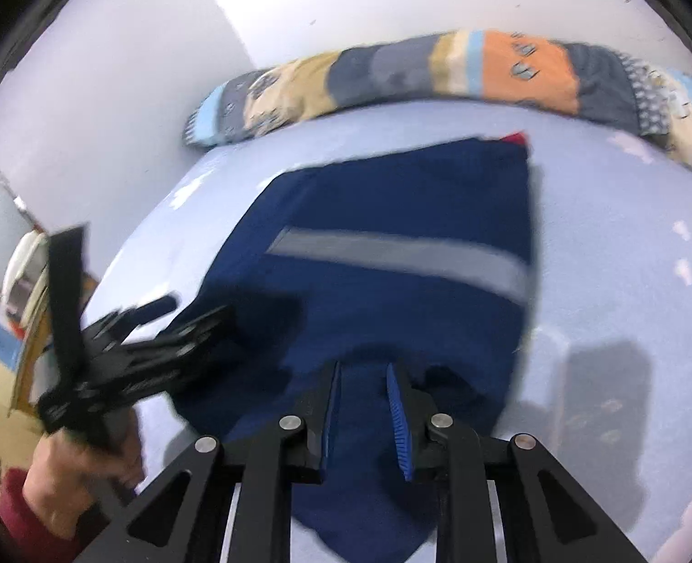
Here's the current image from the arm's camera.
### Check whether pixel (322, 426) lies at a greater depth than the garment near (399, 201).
no

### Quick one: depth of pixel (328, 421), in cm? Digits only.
7.7

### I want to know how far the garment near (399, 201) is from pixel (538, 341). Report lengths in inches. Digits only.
6.0

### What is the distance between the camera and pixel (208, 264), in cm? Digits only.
37.1

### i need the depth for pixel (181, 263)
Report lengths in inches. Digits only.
16.3

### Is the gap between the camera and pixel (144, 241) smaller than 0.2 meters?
no

